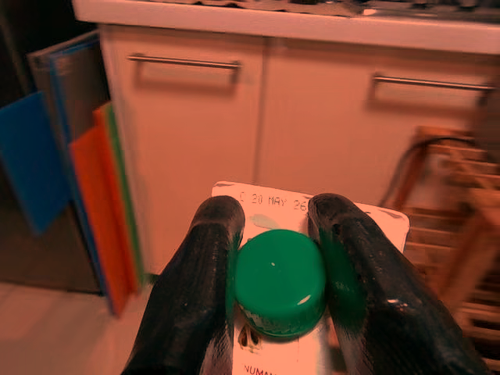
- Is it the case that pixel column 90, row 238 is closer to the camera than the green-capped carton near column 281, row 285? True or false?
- False
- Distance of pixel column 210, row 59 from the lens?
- It's roughly 55.5 cm from the lens.
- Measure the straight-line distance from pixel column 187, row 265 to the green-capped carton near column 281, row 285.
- That's roughly 2.7 cm.
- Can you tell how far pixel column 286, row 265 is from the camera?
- Approximately 8.3 cm.
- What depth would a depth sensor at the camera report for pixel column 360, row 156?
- That's 61.4 cm.
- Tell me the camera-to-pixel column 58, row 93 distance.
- 52.8 cm or so.
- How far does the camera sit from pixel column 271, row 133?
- 61.7 cm or so.
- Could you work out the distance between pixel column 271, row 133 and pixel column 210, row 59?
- My estimate is 17.6 cm.
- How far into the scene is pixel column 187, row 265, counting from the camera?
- Maybe 6.4 cm.
